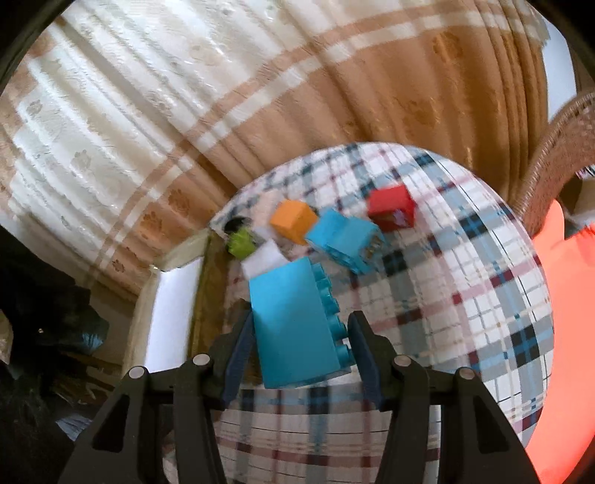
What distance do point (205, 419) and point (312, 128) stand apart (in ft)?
1.42

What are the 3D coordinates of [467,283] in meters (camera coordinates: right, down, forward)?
(0.127, 0.021, 0.139)

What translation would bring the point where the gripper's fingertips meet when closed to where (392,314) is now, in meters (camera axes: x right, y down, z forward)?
(0.073, 0.010, 0.040)

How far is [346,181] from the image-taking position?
11.41 inches

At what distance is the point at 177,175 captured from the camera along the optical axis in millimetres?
542

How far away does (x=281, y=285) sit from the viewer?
0.389ft

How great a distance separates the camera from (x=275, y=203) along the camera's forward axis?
0.991 feet

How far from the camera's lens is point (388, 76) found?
346 mm

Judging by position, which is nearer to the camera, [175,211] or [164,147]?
[164,147]

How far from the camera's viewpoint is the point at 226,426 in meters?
0.19

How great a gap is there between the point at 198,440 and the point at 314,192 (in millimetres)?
314

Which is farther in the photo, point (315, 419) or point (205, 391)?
point (315, 419)

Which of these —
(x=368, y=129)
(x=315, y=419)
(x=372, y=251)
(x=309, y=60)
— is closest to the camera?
(x=315, y=419)

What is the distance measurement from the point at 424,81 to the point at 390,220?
40.2cm

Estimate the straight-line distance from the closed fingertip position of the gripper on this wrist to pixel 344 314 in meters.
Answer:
0.08

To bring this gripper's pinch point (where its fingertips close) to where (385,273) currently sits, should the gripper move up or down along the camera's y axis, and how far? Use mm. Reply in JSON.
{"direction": "up", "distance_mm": 21}

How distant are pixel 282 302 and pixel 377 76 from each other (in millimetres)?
495

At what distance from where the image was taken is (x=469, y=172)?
18.0 centimetres

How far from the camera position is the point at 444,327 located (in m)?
0.14

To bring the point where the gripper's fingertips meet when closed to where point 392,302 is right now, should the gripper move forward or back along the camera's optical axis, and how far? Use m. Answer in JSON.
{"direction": "forward", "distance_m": 0.045}

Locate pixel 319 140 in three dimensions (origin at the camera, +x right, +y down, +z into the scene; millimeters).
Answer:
(36, -220, 394)

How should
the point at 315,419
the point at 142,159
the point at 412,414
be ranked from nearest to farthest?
the point at 412,414
the point at 315,419
the point at 142,159

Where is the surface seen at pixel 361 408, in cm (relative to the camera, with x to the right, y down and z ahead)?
(4.5, 11.3, 13.8)

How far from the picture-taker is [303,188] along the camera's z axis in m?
0.34

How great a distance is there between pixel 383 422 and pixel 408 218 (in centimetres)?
17.1

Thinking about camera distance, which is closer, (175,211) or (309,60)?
(309,60)

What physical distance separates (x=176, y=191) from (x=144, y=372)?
1.953 ft
